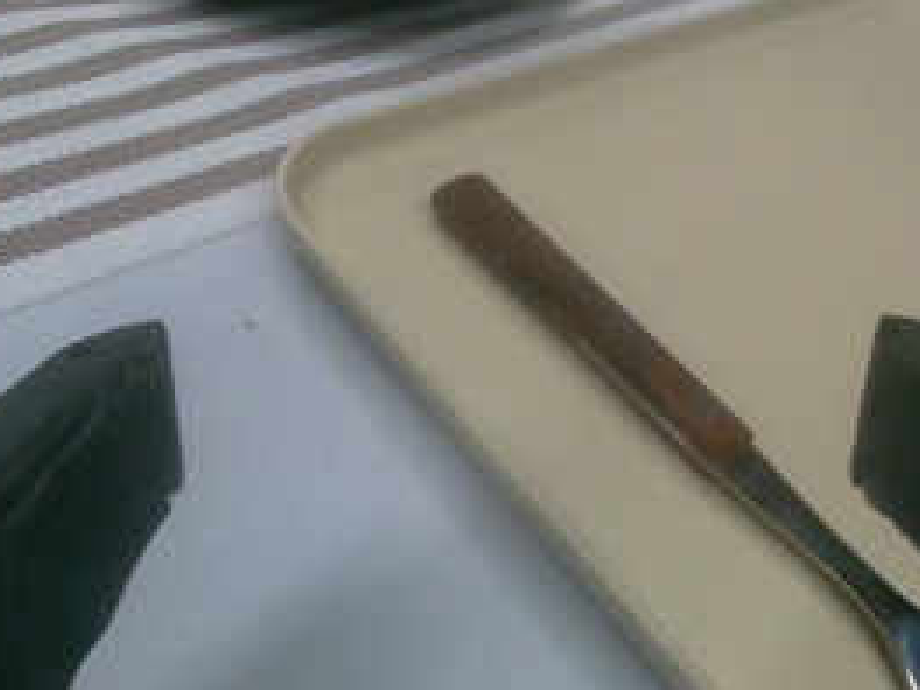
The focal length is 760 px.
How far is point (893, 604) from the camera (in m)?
0.145
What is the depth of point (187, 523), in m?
0.142
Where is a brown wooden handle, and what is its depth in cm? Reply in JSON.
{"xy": [480, 215], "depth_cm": 19.6}
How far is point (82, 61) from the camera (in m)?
0.239
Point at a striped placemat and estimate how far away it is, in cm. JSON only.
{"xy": [5, 103], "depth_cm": 22.0}
